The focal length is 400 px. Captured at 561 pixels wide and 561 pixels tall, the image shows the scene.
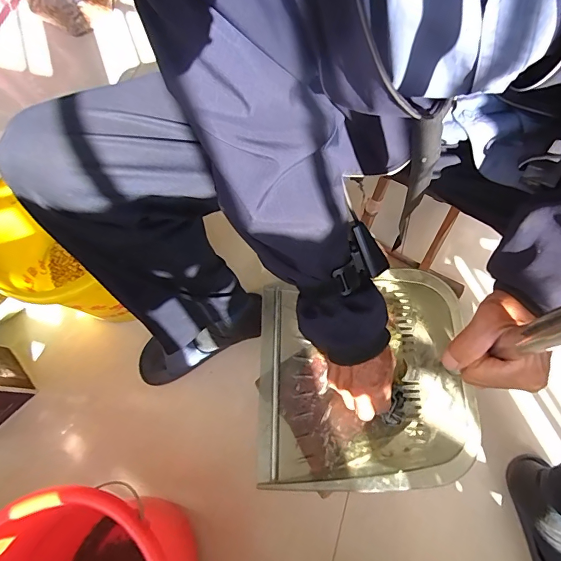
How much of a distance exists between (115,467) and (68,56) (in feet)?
3.782

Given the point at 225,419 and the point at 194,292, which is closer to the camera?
the point at 194,292

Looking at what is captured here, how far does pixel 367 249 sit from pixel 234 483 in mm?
491

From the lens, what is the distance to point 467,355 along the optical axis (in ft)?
1.068

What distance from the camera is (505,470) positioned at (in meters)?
0.664

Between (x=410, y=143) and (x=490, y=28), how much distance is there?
0.177m

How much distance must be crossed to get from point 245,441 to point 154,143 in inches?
21.75

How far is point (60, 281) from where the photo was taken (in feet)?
2.602

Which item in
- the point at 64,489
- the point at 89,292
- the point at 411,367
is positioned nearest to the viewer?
the point at 411,367

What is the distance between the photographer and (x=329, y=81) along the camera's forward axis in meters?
0.292

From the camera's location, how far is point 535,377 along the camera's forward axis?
30.4cm

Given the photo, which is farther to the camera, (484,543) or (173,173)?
(484,543)

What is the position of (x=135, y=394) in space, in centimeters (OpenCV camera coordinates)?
(-26.3, 20.7, 79.3)

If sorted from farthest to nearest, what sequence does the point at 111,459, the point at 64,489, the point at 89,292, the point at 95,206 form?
the point at 111,459
the point at 89,292
the point at 64,489
the point at 95,206

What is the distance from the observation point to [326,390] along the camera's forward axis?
22.33 inches

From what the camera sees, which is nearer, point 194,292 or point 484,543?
point 194,292

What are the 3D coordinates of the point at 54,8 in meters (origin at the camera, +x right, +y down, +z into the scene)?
(-0.603, -0.732, 1.073)

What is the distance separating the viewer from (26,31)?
1.140m

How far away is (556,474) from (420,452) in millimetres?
204

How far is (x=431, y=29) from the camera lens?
0.693 ft

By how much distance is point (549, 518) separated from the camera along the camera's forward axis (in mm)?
550

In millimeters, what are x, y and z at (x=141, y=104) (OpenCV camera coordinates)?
(-131, -168, 382)

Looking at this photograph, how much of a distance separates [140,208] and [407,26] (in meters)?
0.307
